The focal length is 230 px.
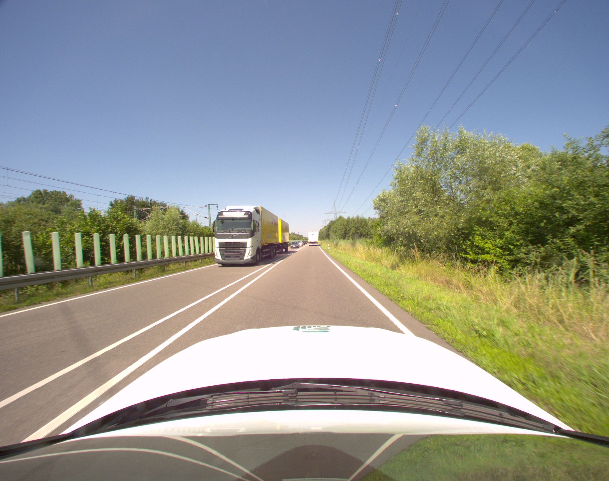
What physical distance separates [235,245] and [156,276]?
5.03 m

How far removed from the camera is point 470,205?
28.2 feet

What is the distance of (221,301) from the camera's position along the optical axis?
5772mm

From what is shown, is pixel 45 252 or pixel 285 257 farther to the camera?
pixel 285 257

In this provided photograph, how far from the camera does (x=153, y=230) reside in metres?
18.1

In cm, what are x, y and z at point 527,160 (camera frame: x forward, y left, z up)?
(601, -576, 203)

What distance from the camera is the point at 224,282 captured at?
28.3 ft

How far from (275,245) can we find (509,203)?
62.7 feet

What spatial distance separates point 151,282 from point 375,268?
9633 millimetres

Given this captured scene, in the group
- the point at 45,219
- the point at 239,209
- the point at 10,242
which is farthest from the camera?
the point at 45,219

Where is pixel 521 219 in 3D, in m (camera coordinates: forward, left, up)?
(7.23, -6.73, 0.63)

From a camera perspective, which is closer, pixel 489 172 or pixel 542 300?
pixel 542 300

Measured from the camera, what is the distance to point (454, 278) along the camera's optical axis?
6.58 m

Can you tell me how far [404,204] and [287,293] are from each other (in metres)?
10.0

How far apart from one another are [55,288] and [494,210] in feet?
53.8

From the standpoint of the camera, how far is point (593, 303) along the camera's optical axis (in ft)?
12.1

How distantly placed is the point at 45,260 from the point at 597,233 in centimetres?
1784

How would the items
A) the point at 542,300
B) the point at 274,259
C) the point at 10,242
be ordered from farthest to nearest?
the point at 274,259, the point at 10,242, the point at 542,300

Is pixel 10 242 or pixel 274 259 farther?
pixel 274 259

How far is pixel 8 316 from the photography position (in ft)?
16.3

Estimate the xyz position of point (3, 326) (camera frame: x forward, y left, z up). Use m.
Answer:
(4.31, 5.79, -1.64)

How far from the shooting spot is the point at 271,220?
781 inches

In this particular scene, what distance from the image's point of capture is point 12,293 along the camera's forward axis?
7508 millimetres
